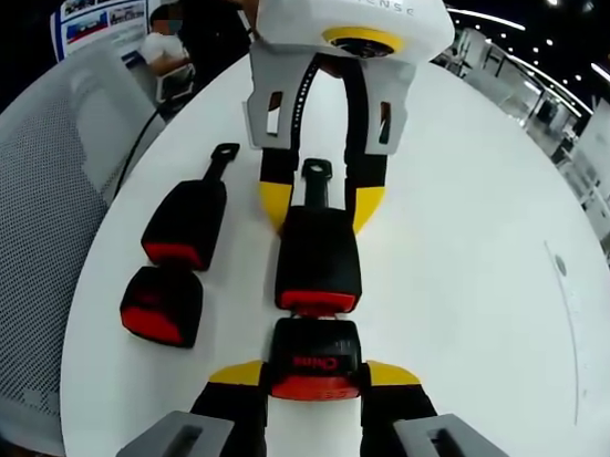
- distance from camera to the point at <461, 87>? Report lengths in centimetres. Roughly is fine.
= 77
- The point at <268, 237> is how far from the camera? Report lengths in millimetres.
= 185
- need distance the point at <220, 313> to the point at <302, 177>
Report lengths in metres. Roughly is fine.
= 0.15
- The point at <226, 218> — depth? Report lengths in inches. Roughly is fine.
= 8
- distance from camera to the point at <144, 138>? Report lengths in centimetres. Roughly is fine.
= 26
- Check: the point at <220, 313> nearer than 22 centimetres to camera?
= Yes.
